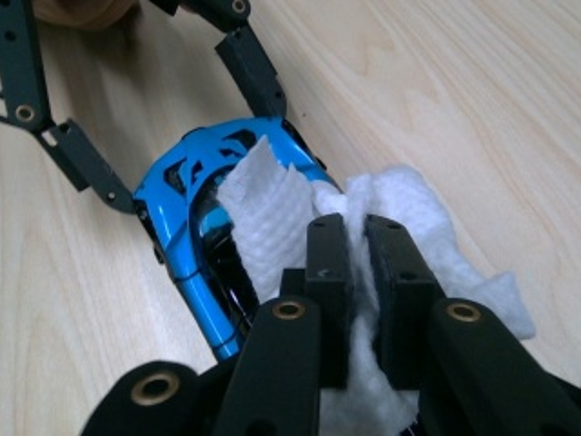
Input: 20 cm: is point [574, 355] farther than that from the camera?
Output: No
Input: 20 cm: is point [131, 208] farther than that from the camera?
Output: No
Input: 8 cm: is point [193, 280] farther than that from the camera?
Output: Yes
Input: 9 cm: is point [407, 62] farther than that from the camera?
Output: Yes
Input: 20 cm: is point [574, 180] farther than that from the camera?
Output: No
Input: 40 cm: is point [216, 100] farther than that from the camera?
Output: No
